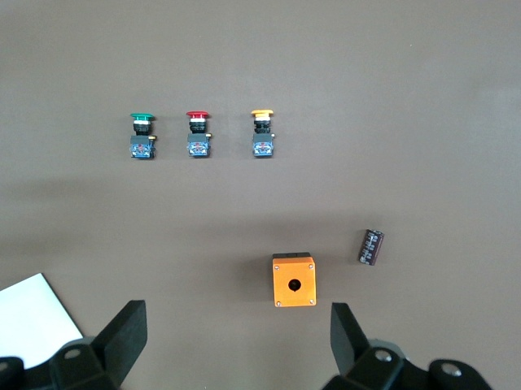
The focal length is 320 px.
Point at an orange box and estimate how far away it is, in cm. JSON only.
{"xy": [294, 268], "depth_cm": 54.2}
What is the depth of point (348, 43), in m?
0.552
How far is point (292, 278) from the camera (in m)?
0.545
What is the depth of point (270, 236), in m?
0.599
